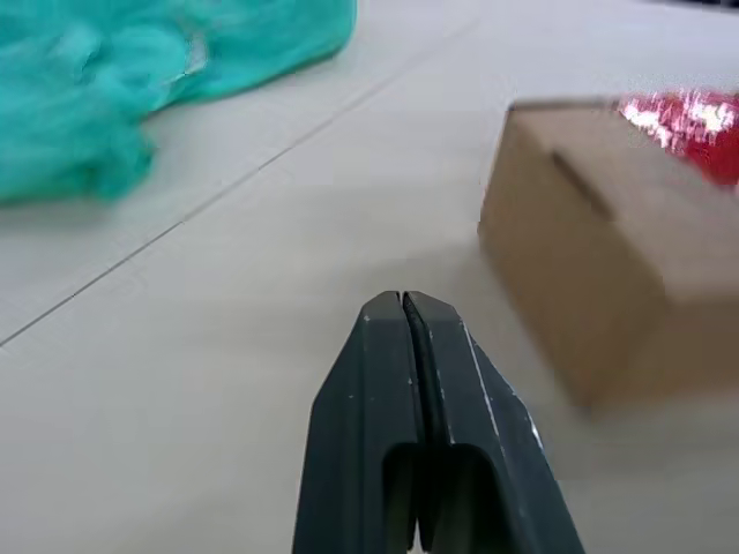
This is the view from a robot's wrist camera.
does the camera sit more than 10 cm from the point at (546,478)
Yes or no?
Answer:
no
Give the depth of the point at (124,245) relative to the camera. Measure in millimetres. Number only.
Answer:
185
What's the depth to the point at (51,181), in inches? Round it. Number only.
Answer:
8
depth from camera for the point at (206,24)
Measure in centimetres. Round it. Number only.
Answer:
30
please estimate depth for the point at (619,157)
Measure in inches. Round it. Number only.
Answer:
5
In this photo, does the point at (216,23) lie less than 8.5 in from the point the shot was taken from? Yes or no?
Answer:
no
